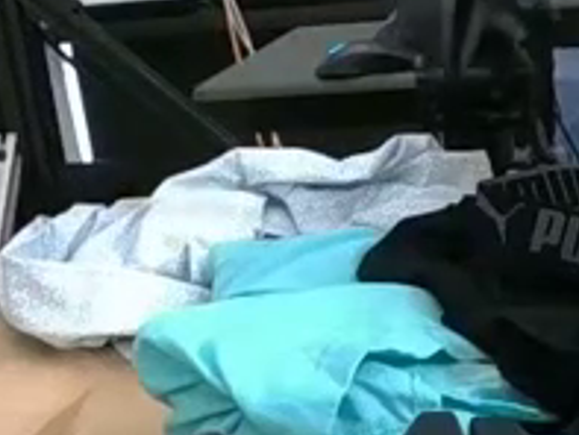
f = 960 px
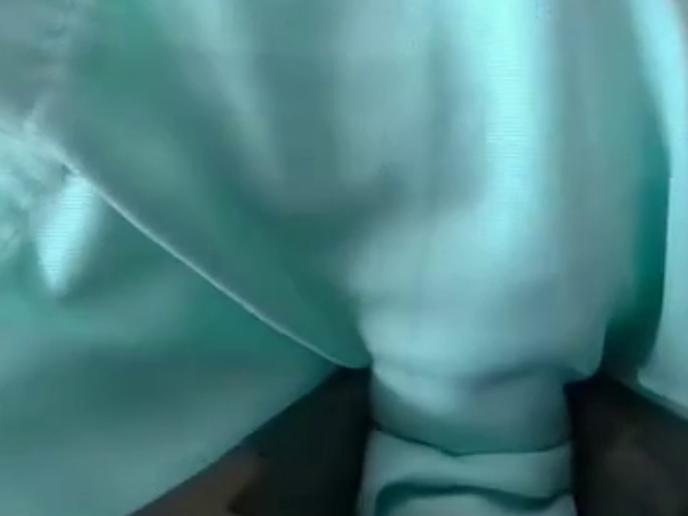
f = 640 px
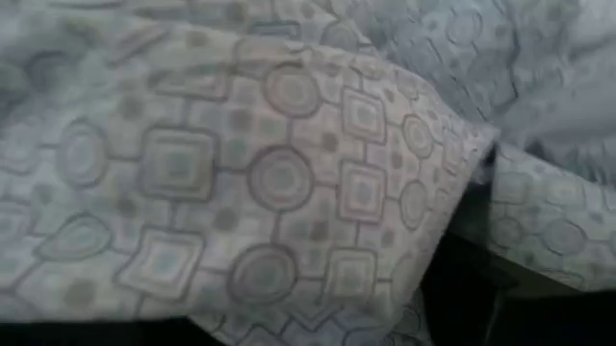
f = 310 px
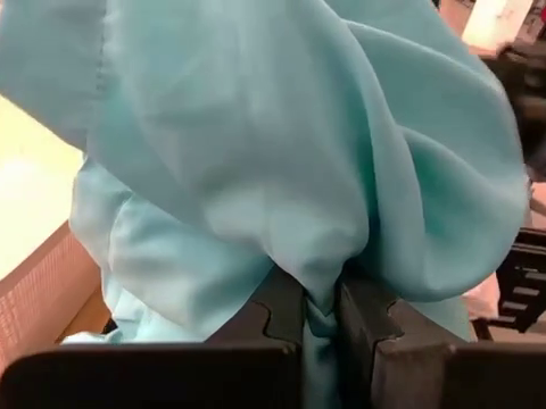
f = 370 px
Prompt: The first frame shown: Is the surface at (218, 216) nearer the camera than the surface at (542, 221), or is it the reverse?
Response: The surface at (542, 221)

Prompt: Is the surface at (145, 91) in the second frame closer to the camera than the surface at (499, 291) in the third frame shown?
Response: No

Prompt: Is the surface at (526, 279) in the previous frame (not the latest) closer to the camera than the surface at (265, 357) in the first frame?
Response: Yes

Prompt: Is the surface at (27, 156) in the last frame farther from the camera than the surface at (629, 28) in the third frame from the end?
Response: Yes

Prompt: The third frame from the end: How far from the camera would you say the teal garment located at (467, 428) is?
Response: 0.091 metres

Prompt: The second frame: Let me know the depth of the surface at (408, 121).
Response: 0.092 metres

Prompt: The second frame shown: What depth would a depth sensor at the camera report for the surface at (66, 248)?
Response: 0.101 metres

